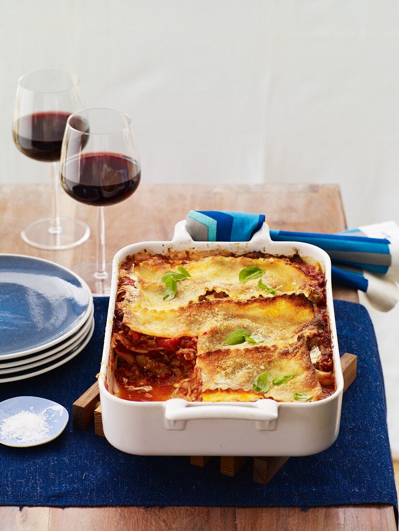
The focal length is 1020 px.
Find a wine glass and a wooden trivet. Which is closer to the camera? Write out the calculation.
Wine glass: pixel (98, 175), depth: about 120.9 cm
Wooden trivet: pixel (228, 462), depth: about 100.3 cm
Compare the depths: 100.3 < 120.9
Answer: wooden trivet
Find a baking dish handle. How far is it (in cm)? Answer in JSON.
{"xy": [220, 411], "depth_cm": 91.4}
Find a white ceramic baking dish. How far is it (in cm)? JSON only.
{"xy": [230, 416], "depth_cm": 91.5}
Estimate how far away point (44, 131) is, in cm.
133.3
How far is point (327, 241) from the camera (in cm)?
132.2
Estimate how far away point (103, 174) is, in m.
1.211
